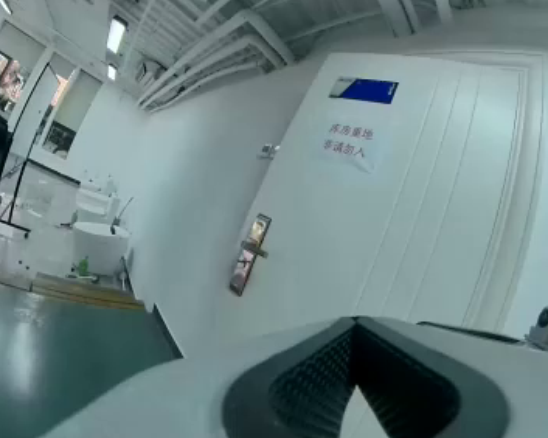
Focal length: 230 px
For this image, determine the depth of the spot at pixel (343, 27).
I'd say 51.0 inches.
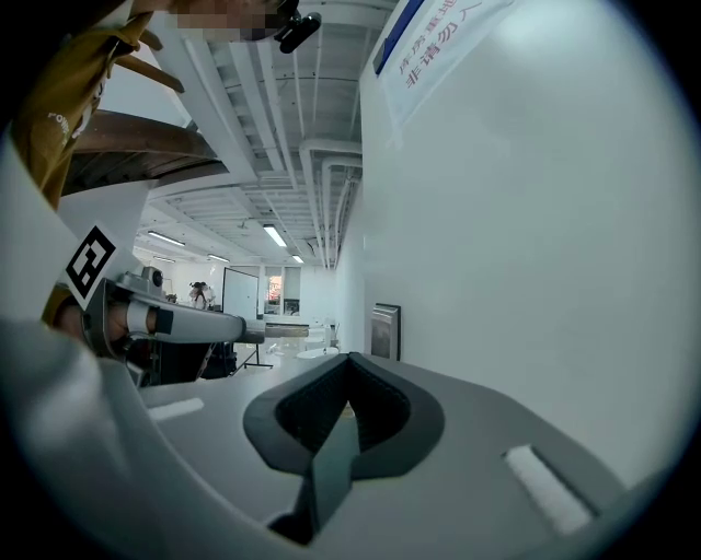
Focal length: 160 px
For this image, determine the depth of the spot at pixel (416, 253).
I'd say 7.5 inches.
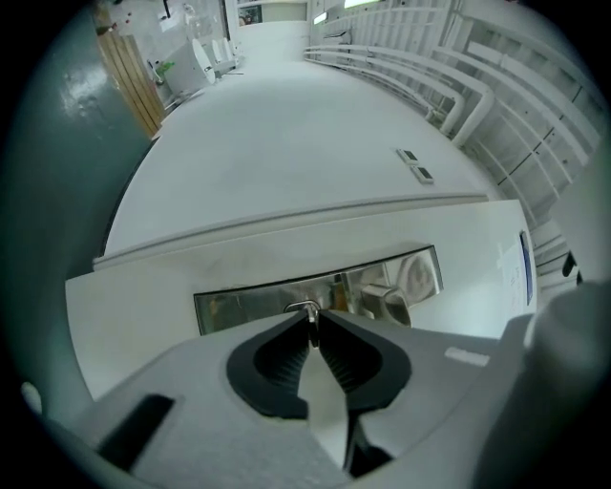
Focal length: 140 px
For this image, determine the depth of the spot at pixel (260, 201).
I'd say 14.6 inches.
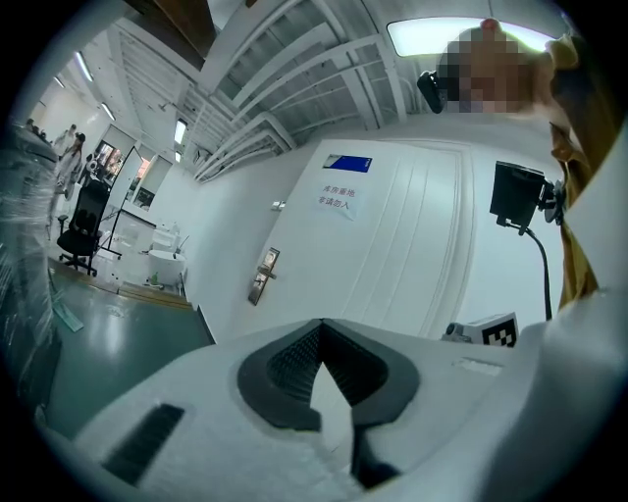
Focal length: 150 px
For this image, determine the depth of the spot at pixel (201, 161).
I'd say 109.6 inches.
